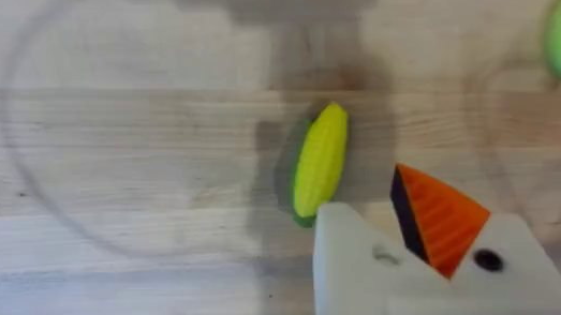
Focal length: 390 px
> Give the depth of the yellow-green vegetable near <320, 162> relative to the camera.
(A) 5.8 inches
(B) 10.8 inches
(B)
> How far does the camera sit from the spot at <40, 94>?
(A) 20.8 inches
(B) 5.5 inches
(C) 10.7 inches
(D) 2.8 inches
(C)
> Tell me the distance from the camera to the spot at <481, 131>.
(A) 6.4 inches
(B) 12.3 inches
(B)
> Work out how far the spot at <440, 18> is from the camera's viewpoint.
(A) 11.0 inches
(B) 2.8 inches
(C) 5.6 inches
(A)
